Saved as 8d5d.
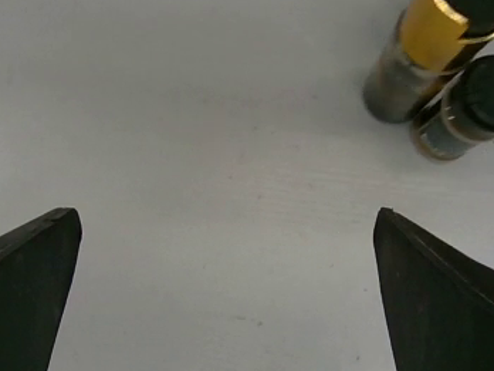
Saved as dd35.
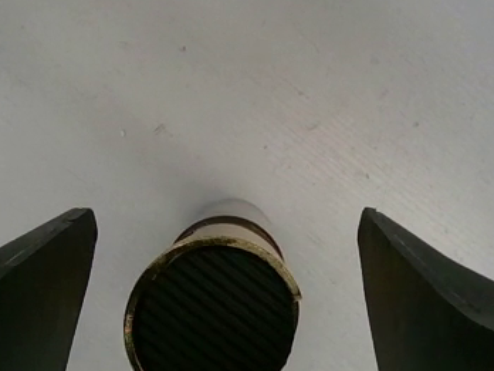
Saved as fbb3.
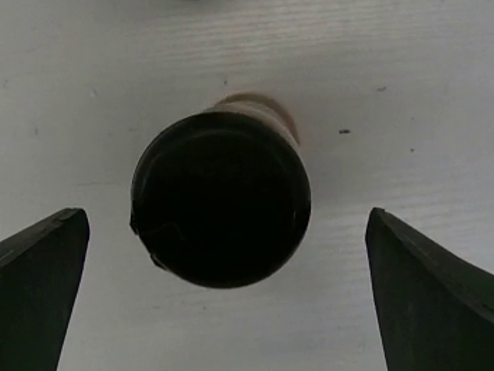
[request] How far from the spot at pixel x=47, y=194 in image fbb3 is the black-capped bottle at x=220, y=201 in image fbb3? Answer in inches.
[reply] ~5.5 inches
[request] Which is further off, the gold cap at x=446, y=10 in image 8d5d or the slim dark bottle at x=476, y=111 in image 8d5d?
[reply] The slim dark bottle
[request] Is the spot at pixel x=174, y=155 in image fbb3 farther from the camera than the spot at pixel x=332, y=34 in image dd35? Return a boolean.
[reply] False
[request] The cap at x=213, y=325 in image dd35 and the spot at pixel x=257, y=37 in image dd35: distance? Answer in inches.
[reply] ~8.0 inches
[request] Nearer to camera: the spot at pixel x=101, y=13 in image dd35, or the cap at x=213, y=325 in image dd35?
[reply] The cap at x=213, y=325 in image dd35
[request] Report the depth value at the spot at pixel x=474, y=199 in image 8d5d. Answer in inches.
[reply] ~14.7 inches
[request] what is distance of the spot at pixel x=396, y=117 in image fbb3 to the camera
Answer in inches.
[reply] ~8.6 inches
